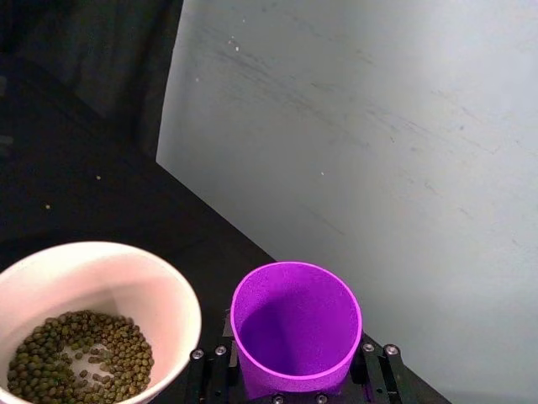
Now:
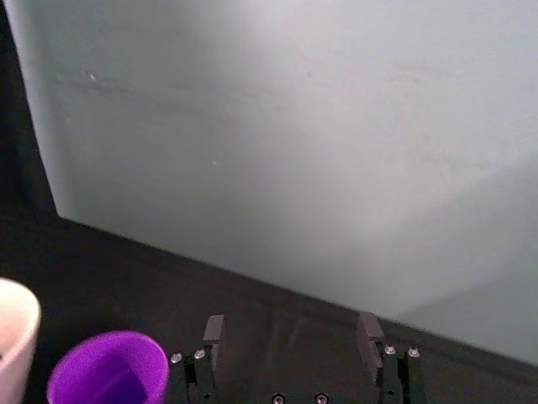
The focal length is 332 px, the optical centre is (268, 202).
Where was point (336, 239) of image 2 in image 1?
[414, 294]
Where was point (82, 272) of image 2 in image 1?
[198, 253]
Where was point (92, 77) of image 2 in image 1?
[236, 48]
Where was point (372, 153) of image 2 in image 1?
[495, 230]
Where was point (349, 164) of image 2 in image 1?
[463, 230]
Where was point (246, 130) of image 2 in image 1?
[369, 155]
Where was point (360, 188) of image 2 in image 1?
[463, 258]
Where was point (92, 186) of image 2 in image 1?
[194, 147]
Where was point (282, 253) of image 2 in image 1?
[352, 283]
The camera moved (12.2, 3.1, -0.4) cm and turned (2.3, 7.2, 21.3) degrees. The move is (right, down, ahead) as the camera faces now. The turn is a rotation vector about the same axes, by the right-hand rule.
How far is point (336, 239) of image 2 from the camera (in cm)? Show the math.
Match in image 1: (414, 294)
Lens distortion: small
Corrected for the turn = (414, 294) rotated by (-2.3, -7.2, -21.3) degrees = (393, 254)
Disparity in x = 393 - 336 = 57 px
Pixels from centre = 393 - 268 = 125 px
Depth = (focal length * move right - pixels from centre * move ahead) / disparity = (332 * 12.2 - 125 * (-0.4)) / 57 = (4050.4 - (-50)) / 57 = 4100.4 / 57 = 71.9 cm
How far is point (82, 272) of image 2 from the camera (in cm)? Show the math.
Match in image 1: (198, 253)
Lens distortion: small
Corrected for the turn = (198, 253) rotated by (-2.3, -7.2, -21.3) degrees = (180, 299)
Disparity in x = 180 - 82 = 98 px
Pixels from centre = 180 - 268 = -88 px
Depth = (focal length * move right - pixels from centre * move ahead) / disparity = (332 * 12.2 - (-88) * (-0.4)) / 98 = (4050.4 - 35.2) / 98 = 4015.2 / 98 = 41.0 cm
